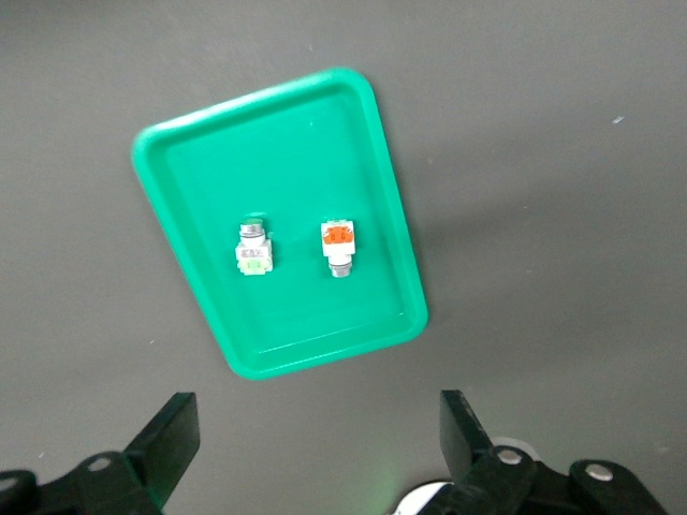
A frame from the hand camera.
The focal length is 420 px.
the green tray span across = 26.3 cm
